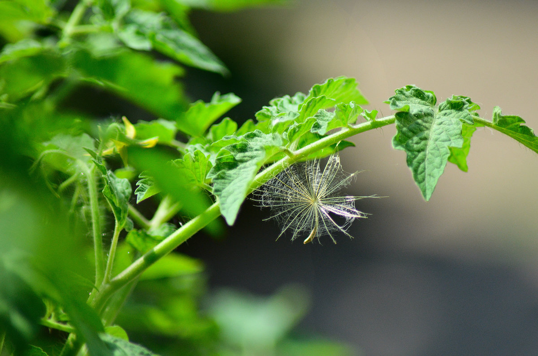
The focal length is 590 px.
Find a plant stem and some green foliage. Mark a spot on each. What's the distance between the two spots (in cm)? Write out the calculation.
Plant stem: at (216, 209), depth ≈ 13.9 cm
Green foliage: at (430, 131), depth ≈ 12.7 cm
Offset across the image ≈ 5.1 cm
Depth offset = 13.9 - 12.7 = 1.2 cm
Distance = √(offset across the image² + depth offset²) = √(5.1² + 1.2²) = 5.2 cm
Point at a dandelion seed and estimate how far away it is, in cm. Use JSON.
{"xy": [310, 199], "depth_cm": 17.4}
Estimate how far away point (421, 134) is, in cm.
12.7
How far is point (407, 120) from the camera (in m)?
0.128
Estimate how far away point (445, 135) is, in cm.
12.5
